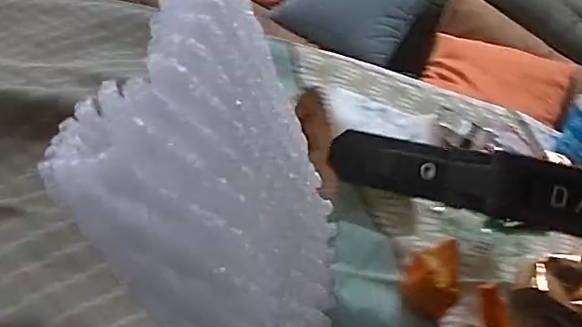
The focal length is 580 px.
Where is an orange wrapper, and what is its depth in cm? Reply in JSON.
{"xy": [429, 279], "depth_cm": 24.2}
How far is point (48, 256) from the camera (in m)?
0.19
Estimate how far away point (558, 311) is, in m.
0.28
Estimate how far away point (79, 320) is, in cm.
16.9
